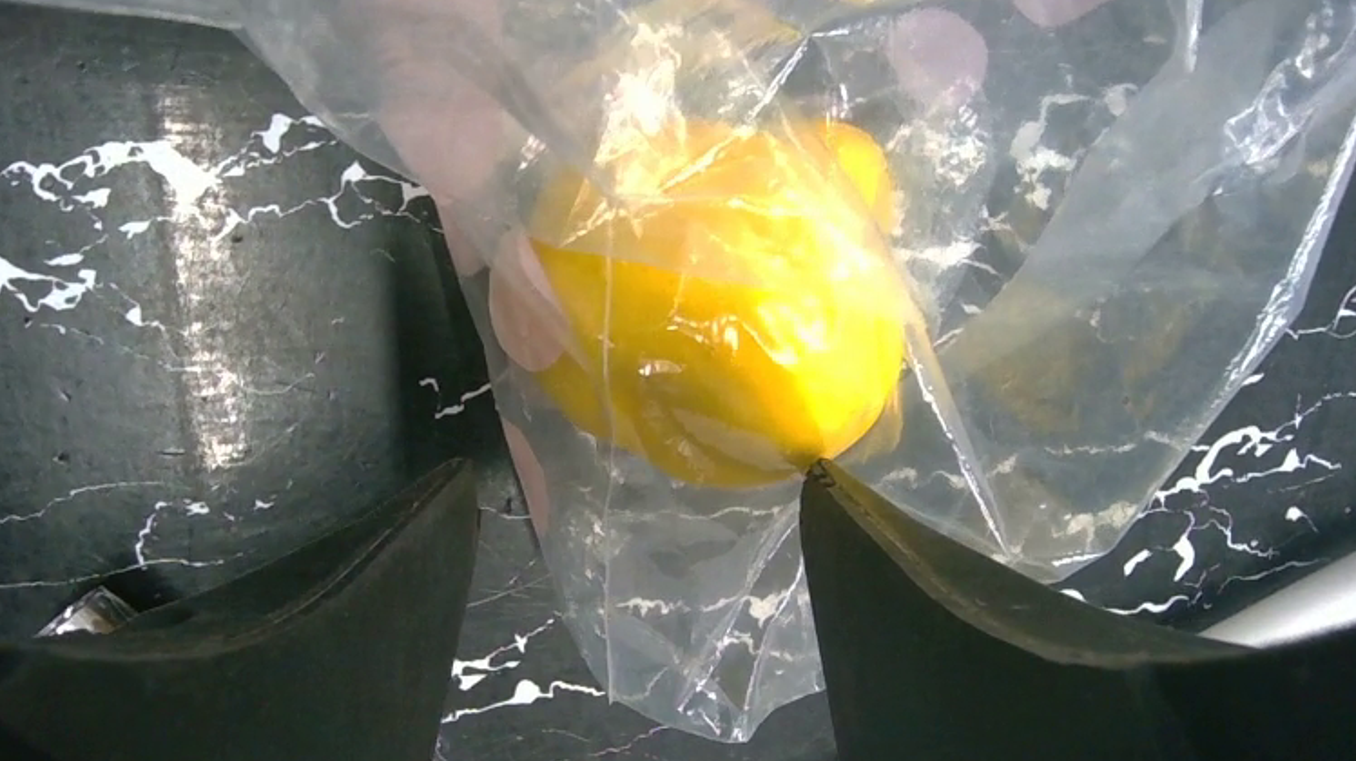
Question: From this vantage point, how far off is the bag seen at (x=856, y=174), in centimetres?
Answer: Looks like 14 centimetres.

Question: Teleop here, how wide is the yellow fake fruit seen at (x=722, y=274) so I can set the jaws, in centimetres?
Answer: Probably around 6 centimetres.

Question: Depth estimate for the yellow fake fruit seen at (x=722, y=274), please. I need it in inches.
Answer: 5 inches.

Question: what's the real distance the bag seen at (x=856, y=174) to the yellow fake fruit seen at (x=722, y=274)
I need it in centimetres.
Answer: About 4 centimetres.

